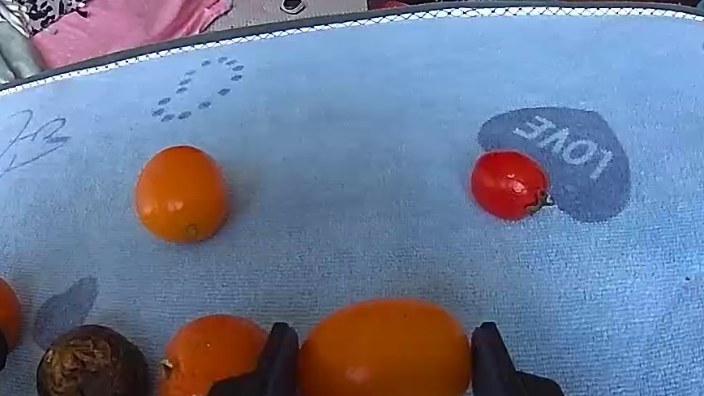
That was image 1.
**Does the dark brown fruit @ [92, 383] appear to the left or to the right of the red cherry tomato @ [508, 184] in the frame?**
left

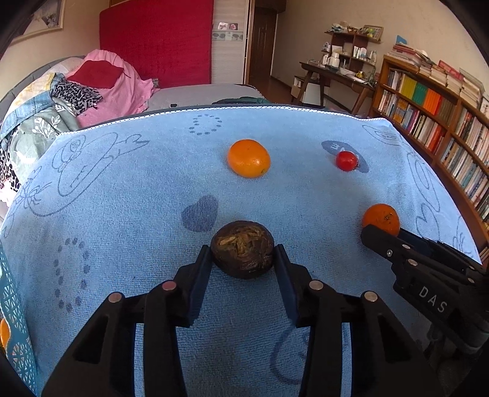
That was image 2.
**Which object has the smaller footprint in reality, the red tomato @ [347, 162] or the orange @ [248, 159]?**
red tomato

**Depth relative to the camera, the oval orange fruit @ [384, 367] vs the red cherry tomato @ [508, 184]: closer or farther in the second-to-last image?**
closer

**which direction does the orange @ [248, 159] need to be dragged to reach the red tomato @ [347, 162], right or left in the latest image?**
right

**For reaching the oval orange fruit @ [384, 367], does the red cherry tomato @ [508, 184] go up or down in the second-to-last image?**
down

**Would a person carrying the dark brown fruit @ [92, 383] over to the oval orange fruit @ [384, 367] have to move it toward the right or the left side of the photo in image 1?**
right

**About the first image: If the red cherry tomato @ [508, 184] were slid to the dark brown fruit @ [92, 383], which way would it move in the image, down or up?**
down

